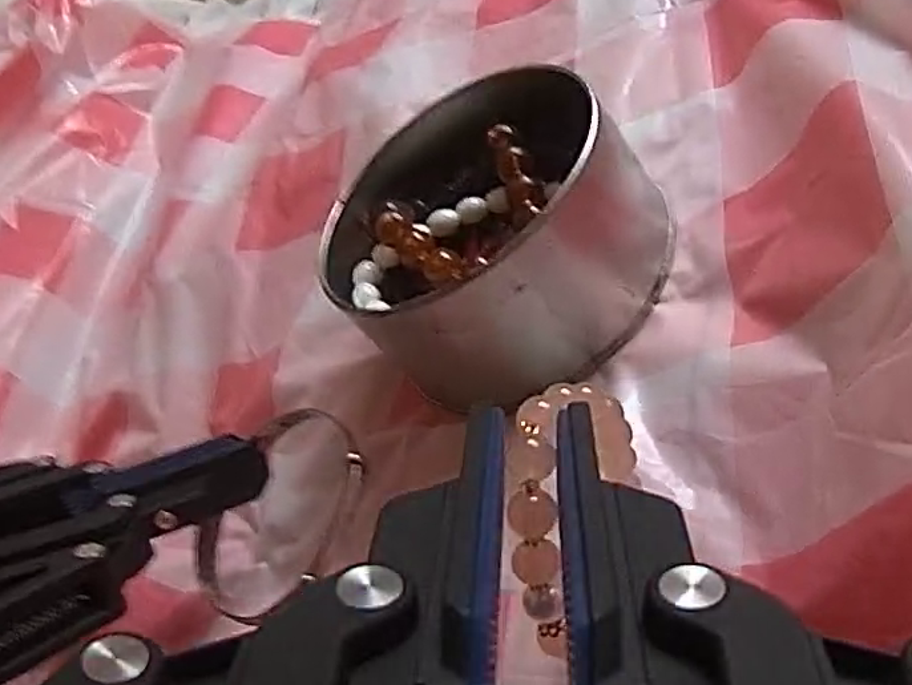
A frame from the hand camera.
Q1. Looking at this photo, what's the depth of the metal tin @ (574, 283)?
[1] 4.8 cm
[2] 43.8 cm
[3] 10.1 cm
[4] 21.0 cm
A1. 4

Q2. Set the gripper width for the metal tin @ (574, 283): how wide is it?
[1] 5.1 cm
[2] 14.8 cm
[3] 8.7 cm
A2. 3

